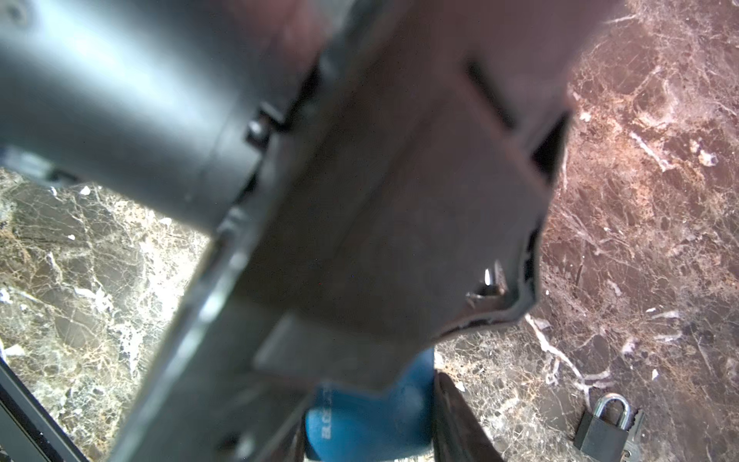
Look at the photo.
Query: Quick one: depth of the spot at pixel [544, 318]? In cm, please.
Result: 21.5 cm
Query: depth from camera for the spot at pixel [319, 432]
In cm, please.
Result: 8.0 cm
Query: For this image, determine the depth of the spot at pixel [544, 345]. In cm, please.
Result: 21.5 cm
